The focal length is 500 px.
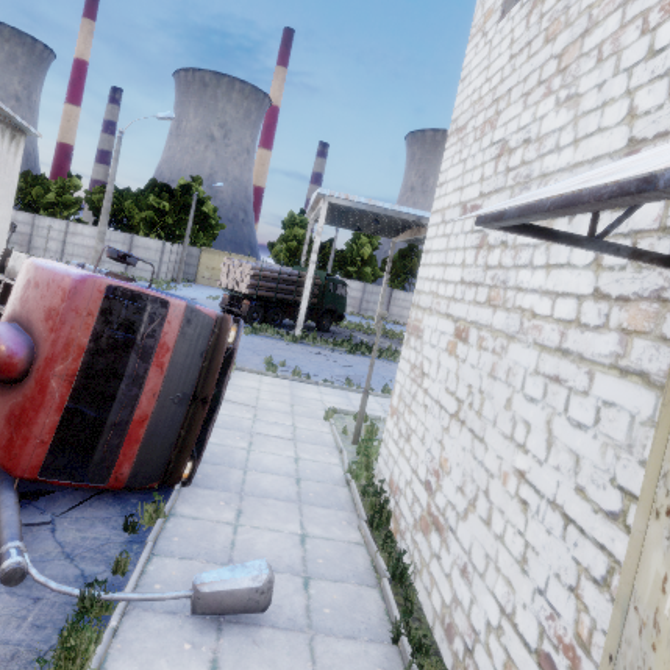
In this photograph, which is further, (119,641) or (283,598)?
(283,598)

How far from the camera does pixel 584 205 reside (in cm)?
201

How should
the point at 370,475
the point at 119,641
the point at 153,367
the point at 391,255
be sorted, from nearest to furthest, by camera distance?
the point at 119,641, the point at 153,367, the point at 370,475, the point at 391,255

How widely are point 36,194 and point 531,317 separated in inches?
1905

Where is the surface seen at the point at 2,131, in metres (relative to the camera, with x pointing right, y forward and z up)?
(-16.42, 23.44, 10.09)

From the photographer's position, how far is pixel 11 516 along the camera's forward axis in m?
6.18

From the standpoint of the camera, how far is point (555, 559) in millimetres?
4269

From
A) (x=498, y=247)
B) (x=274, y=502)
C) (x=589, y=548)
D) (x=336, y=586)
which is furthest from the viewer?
(x=274, y=502)

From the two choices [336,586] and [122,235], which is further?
[122,235]

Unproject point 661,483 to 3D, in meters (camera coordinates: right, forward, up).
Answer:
(2.04, 3.27, -0.90)

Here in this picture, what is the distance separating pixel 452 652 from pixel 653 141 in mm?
5410

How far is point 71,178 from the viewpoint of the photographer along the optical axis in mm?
42971

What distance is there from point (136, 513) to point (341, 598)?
313 centimetres

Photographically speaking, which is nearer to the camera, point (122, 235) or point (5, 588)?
point (5, 588)

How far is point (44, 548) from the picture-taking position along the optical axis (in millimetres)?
6182

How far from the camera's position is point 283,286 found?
29671 millimetres

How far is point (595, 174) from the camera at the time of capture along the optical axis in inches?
96.5

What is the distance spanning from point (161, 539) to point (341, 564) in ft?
8.12

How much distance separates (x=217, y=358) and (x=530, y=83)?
6.05m

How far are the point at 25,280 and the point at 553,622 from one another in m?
7.55

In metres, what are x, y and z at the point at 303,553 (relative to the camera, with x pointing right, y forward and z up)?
(-0.45, 7.35, -3.03)

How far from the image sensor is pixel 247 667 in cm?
519

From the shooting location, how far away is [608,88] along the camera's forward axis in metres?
4.51
